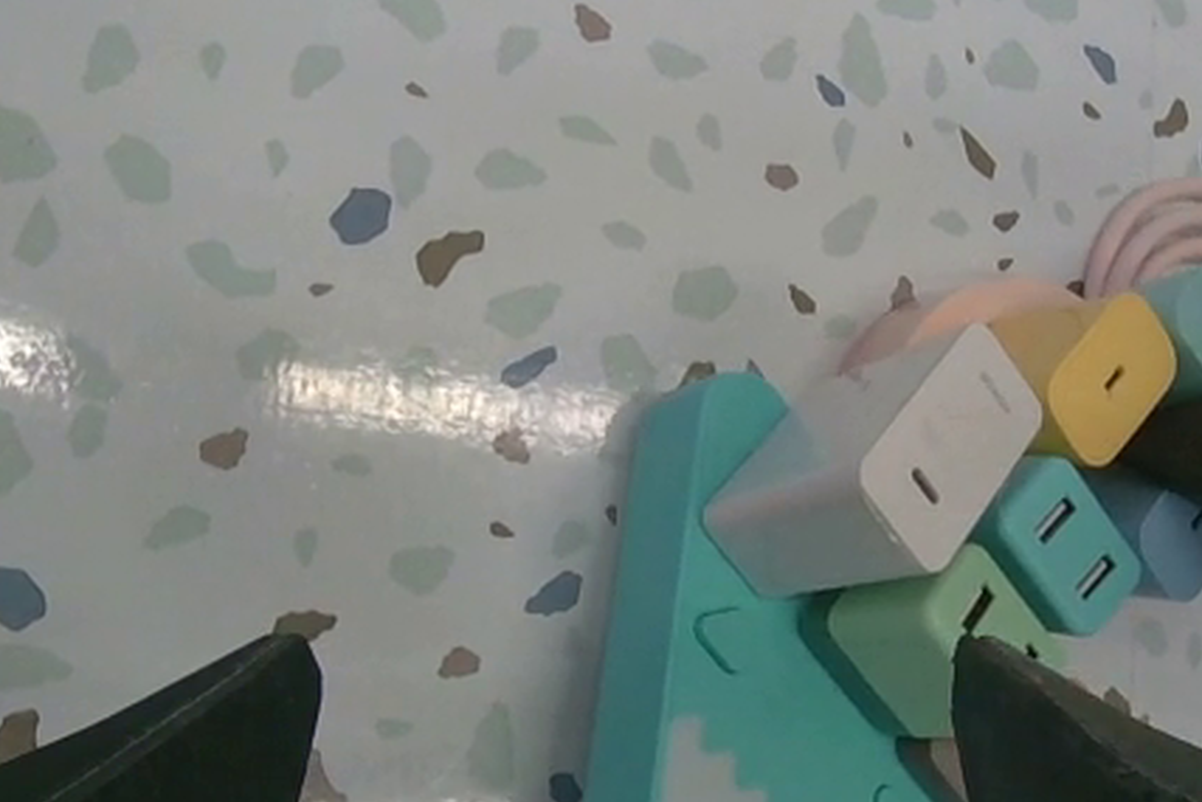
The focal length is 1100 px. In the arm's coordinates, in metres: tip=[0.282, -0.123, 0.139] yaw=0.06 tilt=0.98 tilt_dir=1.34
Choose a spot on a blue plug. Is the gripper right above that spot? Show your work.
Blue plug: pixel (1045, 527)
Spot straight below the gripper: (444, 616)
Offset right in the picture ≈ 0.120 m
Offset up in the picture ≈ 0.021 m
Picture right, in the arm's axes = (cos(yaw), sin(yaw)) = (cos(0.06), sin(0.06)) = (0.998, 0.060)
Picture up, in the arm's axes = (-sin(yaw), cos(yaw)) = (-0.060, 0.998)
Move = offset right × picture right + offset up × picture up = 0.120 × (0.998, 0.060) + 0.021 × (-0.060, 0.998) = (0.118, 0.028) m
Target = tip + move = (0.282, -0.123) + (0.118, 0.028) = (0.400, -0.095) m
Distance to move = √(0.118² + 0.028²) = 0.121 m
Lined up (within 0.02 m)? 0.121 ≥ 0.02, so no
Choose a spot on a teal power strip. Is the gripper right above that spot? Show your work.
Teal power strip: pixel (744, 794)
Spot straight below the gripper: (444, 616)
Offset right in the picture ≈ 0.060 m
Offset up in the picture ≈ -0.039 m
Picture right, in the arm's axes = (cos(yaw), sin(yaw)) = (cos(0.06), sin(0.06)) = (0.998, 0.060)
Picture up, in the arm's axes = (-sin(yaw), cos(yaw)) = (-0.060, 0.998)
Move = offset right × picture right + offset up × picture up = 0.060 × (0.998, 0.060) + (-0.039) × (-0.060, 0.998) = (0.062, -0.035) m
Target = tip + move = (0.282, -0.123) + (0.062, -0.035) = (0.344, -0.158) m
Distance to move = √(0.062² + (-0.035)²) = 0.071 m
Lined up (within 0.02 m)? 0.071 ≥ 0.02, so no
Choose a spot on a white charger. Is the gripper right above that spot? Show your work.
White charger: pixel (876, 476)
Spot straight below the gripper: (444, 616)
Offset right in the picture ≈ 0.068 m
Offset up in the picture ≈ 0.030 m
Picture right, in the arm's axes = (cos(yaw), sin(yaw)) = (cos(0.06), sin(0.06)) = (0.998, 0.060)
Picture up, in the arm's axes = (-sin(yaw), cos(yaw)) = (-0.060, 0.998)
Move = offset right × picture right + offset up × picture up = 0.068 × (0.998, 0.060) + 0.030 × (-0.060, 0.998) = (0.066, 0.034) m
Target = tip + move = (0.282, -0.123) + (0.066, 0.034) = (0.348, -0.089) m
Distance to move = √(0.066² + 0.034²) = 0.074 m
Lined up (within 0.02 m)? 0.074 ≥ 0.02, so no
